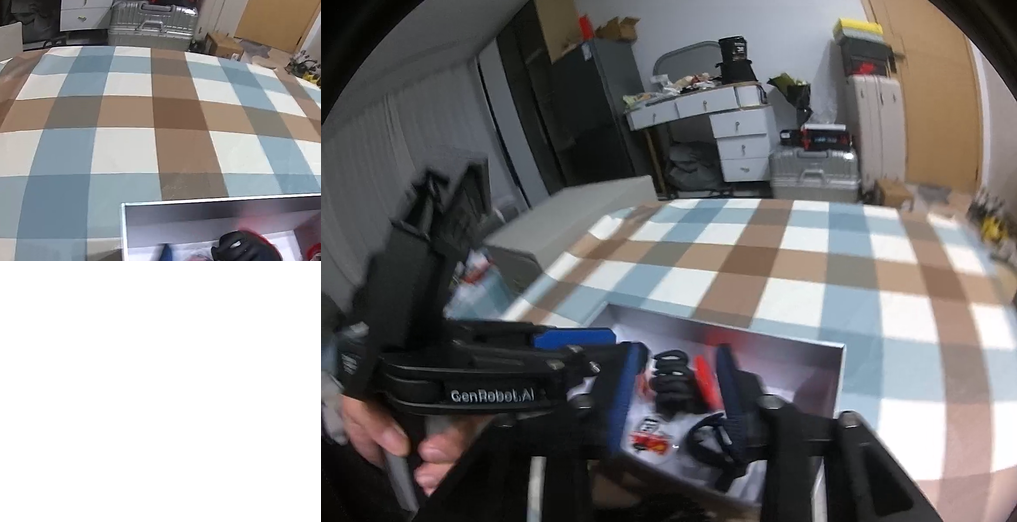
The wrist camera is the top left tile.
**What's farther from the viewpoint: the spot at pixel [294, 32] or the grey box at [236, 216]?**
the spot at pixel [294, 32]

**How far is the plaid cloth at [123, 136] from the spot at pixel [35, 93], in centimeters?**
about 15.6 cm

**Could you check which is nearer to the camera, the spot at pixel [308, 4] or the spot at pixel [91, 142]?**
the spot at pixel [91, 142]

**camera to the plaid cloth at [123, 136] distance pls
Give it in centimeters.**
about 25.2 cm

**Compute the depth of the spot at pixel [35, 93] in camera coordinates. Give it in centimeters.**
about 29.8 cm

